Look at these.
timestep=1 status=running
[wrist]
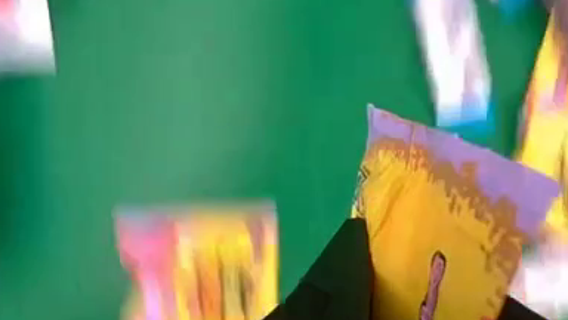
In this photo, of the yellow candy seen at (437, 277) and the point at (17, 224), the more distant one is the point at (17, 224).
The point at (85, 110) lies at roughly 251 mm from the camera.
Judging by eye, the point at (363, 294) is 69 mm from the camera.
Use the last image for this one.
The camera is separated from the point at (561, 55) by 252 mm.
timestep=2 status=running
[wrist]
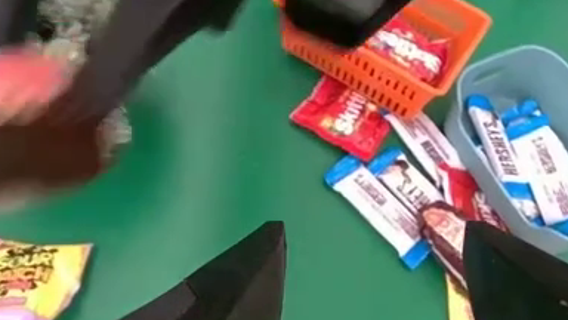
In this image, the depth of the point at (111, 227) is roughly 347 mm.
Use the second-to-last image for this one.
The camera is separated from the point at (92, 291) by 250 mm.
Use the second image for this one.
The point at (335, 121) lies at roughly 388 mm from the camera.
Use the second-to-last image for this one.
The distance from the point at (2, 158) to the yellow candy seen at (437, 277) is 245 mm.
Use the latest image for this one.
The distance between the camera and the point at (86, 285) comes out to 328 mm.
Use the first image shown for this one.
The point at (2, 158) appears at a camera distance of 248 mm.
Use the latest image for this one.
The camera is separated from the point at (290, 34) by 391 mm.
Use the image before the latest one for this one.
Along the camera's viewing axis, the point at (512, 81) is 265 mm out.
